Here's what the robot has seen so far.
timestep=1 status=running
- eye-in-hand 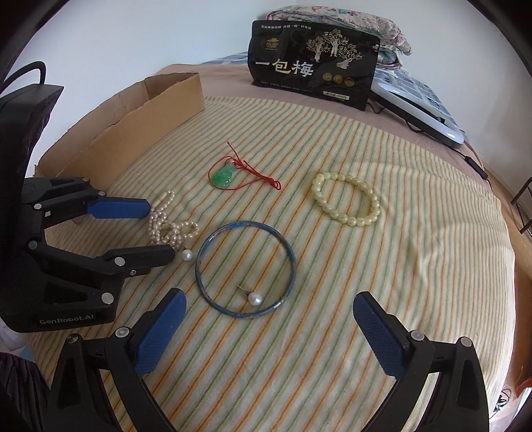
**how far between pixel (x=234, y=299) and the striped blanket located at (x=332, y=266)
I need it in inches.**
2.8 inches

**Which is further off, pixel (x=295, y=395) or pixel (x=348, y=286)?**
Pixel (x=348, y=286)

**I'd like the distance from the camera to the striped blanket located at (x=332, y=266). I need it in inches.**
5.4 inches

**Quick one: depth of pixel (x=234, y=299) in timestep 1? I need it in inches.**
5.0 inches

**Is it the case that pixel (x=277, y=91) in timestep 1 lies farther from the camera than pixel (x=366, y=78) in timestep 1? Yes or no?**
Yes

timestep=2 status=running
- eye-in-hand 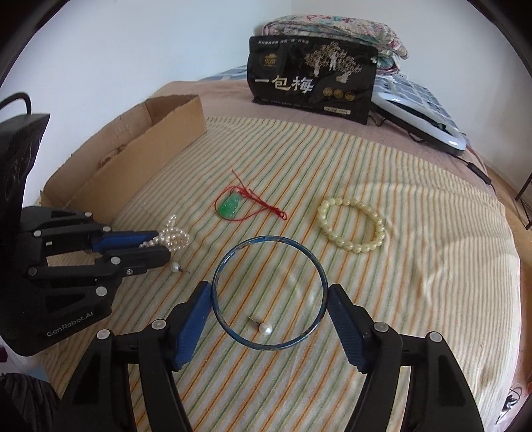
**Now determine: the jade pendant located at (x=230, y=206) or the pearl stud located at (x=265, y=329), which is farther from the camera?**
The jade pendant

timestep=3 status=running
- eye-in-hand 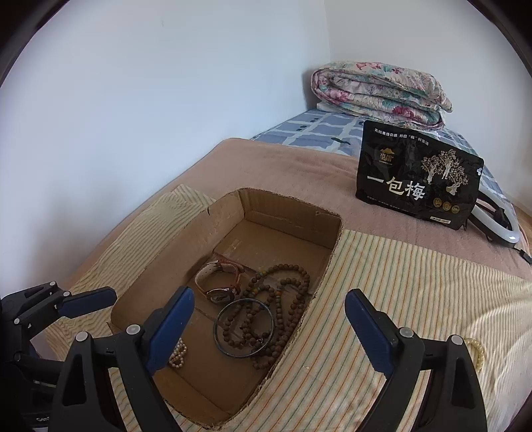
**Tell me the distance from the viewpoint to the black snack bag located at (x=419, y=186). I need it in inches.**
10.8 inches

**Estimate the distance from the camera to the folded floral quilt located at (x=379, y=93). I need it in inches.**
28.4 inches

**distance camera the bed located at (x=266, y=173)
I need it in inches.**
17.7 inches

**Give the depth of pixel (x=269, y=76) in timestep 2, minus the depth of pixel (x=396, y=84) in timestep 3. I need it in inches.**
-12.5 inches

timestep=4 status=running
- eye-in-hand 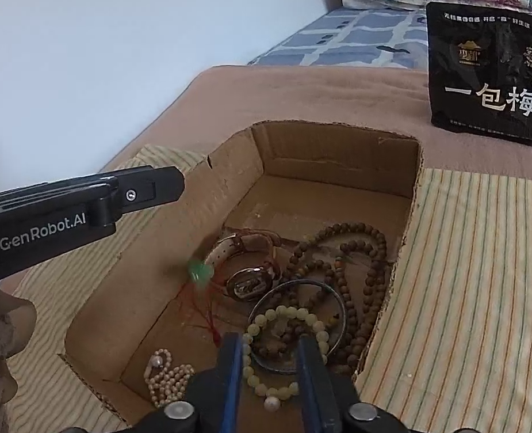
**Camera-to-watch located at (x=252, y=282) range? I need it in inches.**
9.7 inches

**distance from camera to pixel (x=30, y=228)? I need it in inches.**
3.4 inches

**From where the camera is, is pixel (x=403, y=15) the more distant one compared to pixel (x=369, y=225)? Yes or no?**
Yes

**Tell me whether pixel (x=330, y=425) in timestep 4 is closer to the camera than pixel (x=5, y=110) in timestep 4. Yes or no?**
Yes

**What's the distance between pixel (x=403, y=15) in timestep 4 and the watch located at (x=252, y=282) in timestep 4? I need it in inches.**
37.6 inches

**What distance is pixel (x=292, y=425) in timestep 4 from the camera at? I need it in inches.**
7.1 inches

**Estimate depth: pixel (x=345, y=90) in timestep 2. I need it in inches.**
10.4 inches

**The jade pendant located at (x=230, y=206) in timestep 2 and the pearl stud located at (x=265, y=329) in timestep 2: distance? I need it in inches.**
4.5 inches

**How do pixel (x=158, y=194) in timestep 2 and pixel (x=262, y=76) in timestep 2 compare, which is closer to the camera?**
Pixel (x=158, y=194) in timestep 2

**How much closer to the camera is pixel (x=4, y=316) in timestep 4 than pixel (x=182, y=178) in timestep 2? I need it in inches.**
4.3 inches

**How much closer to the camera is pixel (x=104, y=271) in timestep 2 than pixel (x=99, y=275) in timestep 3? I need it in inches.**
7.5 inches

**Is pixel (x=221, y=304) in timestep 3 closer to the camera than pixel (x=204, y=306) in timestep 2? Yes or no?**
No

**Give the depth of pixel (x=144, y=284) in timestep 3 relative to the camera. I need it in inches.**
8.1 inches

